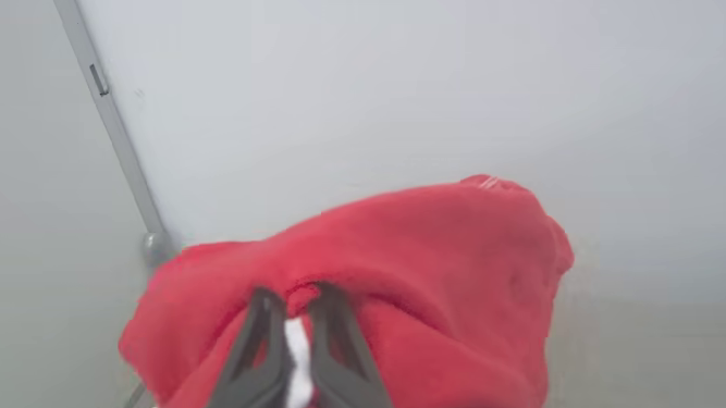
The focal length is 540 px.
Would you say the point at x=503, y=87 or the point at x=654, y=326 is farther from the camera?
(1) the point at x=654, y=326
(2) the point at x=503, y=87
2
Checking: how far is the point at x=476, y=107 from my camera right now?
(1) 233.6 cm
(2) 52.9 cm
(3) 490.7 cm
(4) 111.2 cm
2
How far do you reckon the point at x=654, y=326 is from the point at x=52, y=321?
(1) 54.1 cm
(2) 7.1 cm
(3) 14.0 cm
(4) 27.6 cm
1
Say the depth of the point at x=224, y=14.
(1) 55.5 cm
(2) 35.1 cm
1
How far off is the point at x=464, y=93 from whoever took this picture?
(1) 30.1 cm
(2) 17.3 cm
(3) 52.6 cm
3
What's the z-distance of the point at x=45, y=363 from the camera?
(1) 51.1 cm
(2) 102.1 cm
1
